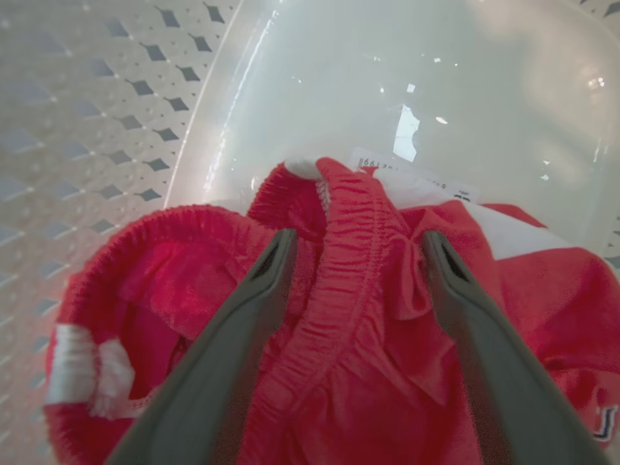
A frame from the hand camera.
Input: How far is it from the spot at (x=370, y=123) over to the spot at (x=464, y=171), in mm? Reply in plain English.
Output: The actual distance between the spot at (x=370, y=123) and the spot at (x=464, y=171) is close to 51 millimetres.
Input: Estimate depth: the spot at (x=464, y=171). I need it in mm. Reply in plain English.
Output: The spot at (x=464, y=171) is at a depth of 144 millimetres.
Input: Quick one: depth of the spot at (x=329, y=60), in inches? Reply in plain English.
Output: Looking through the camera, the spot at (x=329, y=60) is about 5.7 inches away.
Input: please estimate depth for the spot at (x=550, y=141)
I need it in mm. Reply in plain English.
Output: The camera is separated from the spot at (x=550, y=141) by 138 millimetres.
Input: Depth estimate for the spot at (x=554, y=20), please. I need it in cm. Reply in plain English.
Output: Along the camera's viewing axis, the spot at (x=554, y=20) is 12.1 centimetres out.
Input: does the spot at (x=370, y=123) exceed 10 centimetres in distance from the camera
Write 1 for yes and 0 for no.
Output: 1
